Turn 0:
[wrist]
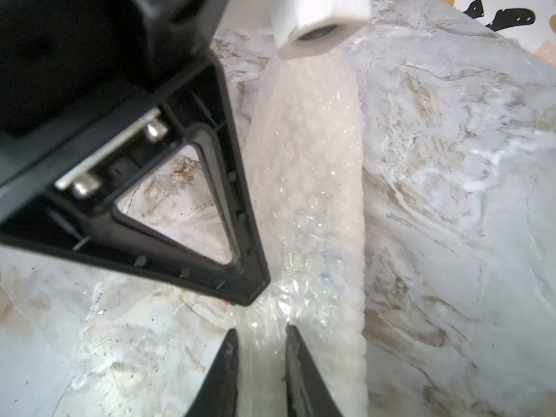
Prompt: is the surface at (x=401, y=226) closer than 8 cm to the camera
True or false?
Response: False

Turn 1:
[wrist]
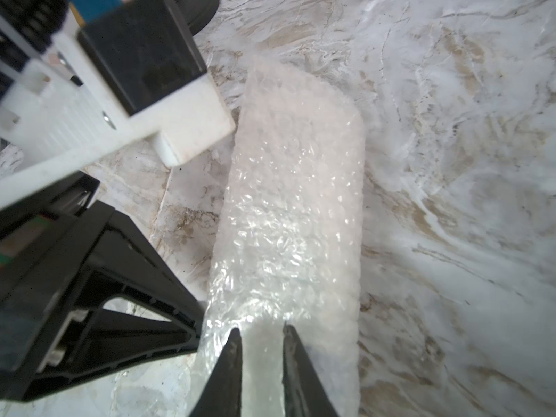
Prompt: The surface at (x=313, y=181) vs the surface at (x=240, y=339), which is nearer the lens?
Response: The surface at (x=240, y=339)

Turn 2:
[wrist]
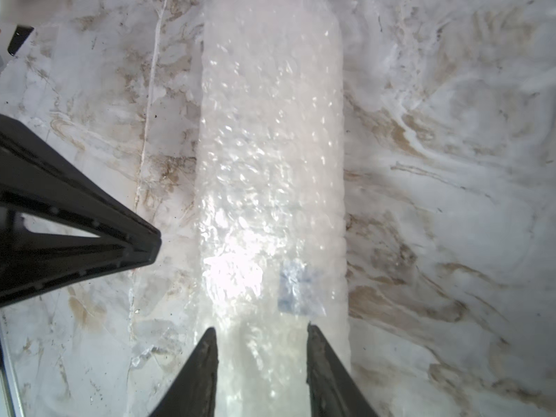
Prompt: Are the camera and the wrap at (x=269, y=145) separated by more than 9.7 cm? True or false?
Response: True

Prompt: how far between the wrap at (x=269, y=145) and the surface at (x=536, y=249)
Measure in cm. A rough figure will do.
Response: Roughly 15 cm

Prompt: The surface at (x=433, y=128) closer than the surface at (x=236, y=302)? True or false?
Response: False

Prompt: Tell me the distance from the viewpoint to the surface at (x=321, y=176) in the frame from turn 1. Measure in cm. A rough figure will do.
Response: Roughly 14 cm

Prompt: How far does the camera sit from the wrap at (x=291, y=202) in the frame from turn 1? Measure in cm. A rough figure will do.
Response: Roughly 13 cm

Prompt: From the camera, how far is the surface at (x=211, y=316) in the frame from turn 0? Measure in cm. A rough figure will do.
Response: Roughly 15 cm

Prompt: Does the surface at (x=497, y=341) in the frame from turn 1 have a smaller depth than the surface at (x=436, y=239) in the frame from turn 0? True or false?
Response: True

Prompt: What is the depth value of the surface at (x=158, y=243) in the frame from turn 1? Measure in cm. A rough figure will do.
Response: Roughly 21 cm

